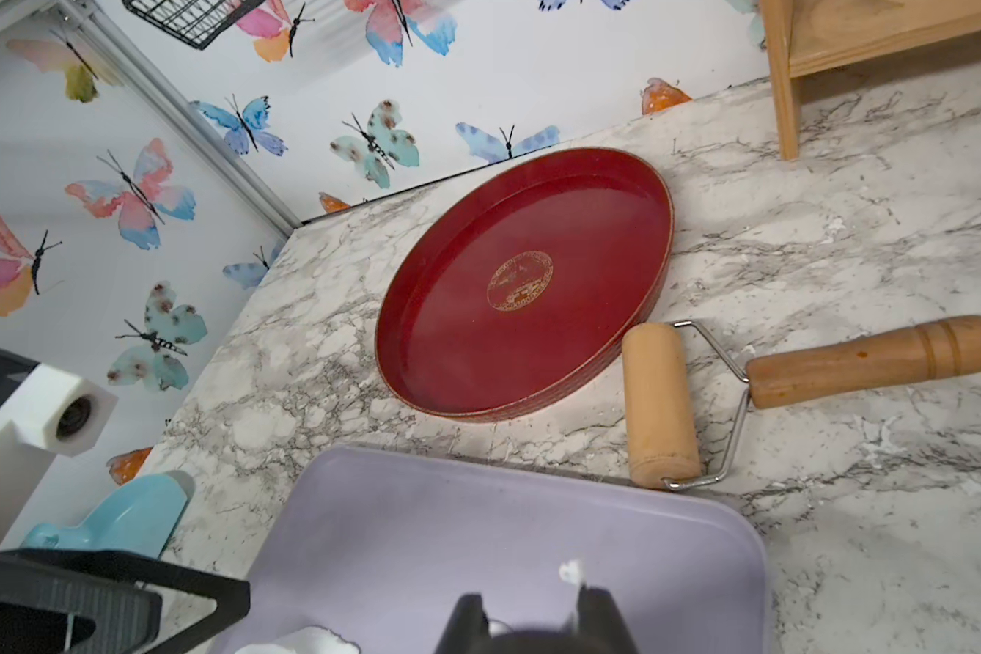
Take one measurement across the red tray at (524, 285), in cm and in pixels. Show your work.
True size ≈ 29.6 cm
Opposite edges: (400, 398), (657, 174)
Apparent size = √((657 - 400)² + (398 - 174)²) = 341 px
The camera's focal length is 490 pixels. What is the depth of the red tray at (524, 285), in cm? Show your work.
Depth = focal length × true size / apparent size = 490 × 29.6 / 341 = 42.5 cm
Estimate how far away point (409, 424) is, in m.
0.433
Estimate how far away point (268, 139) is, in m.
0.756
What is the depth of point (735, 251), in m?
0.376
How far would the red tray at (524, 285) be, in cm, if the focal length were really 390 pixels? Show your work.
Depth = focal length × true size / apparent size = 390 × 29.6 / 341 = 33.9 cm
